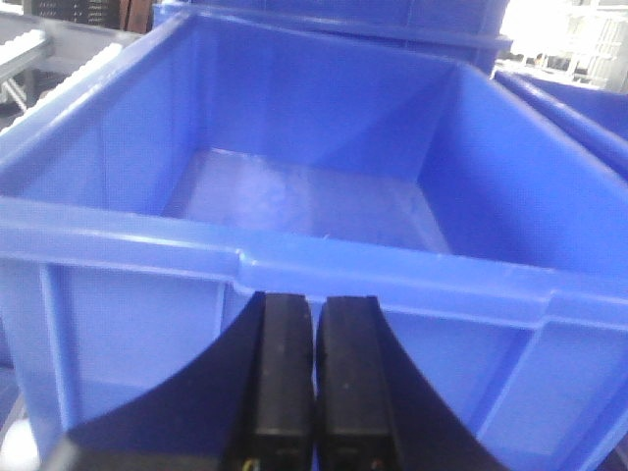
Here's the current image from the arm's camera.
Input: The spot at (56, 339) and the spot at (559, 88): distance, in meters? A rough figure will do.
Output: 0.65m.
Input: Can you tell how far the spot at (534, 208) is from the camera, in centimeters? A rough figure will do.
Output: 38cm.
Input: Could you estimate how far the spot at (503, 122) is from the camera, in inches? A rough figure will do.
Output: 18in.
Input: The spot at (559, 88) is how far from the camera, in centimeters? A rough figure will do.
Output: 64cm.
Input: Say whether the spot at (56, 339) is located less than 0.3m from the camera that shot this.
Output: Yes.
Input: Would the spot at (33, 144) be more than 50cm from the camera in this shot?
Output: No.
